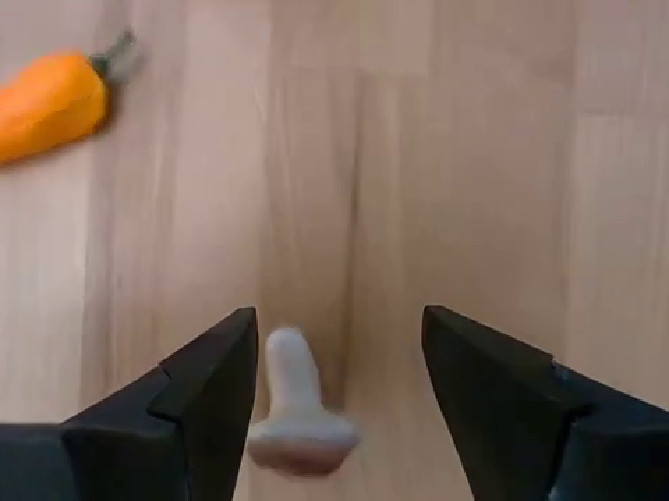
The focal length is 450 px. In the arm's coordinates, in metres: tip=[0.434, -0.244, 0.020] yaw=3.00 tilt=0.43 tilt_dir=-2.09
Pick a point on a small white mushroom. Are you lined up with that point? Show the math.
Small white mushroom: at (296, 409)
Going straight down, the gripper lands at: (323, 326)
Gap right in the image: about -0.009 m
Gap up in the image: about -0.020 m
Image right, in the arm's axes = (cos(yaw), sin(yaw)) = (cos(3.00), sin(3.00)) = (-0.990, 0.141)
Image up, in the arm's axes = (-sin(yaw), cos(yaw)) = (-0.141, -0.990)
Move = gap right * image right + gap up * image up = -0.009 * (-0.990, 0.141) + (-0.020) * (-0.141, -0.990) = (0.012, 0.019) m
New position = tip + move = (0.434, -0.244) + (0.012, 0.019) = (0.446, -0.225) m
Distance to move = sqrt(0.012^2 + 0.019^2) = 0.022 m
Lined up (within 0.02 m)? 0.022 >= 0.02, so no
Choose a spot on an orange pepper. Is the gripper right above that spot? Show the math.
Orange pepper: at (16, 113)
Going straight down, the gripper lands at: (323, 326)
Gap right in the image: about -0.076 m
Gap up in the image: about 0.054 m
Image right, in the arm's axes = (cos(yaw), sin(yaw)) = (cos(3.00), sin(3.00)) = (-0.990, 0.141)
Image up, in the arm's axes = (-sin(yaw), cos(yaw)) = (-0.141, -0.990)
Move = gap right * image right + gap up * image up = -0.076 * (-0.990, 0.141) + 0.054 * (-0.141, -0.990) = (0.068, -0.064) m
New position = tip + move = (0.434, -0.244) + (0.068, -0.064) = (0.502, -0.308) m
Distance to move = sqrt(0.068^2 + (-0.064)^2) = 0.093 m
Lined up (within 0.02 m)? 0.093 >= 0.02, so no
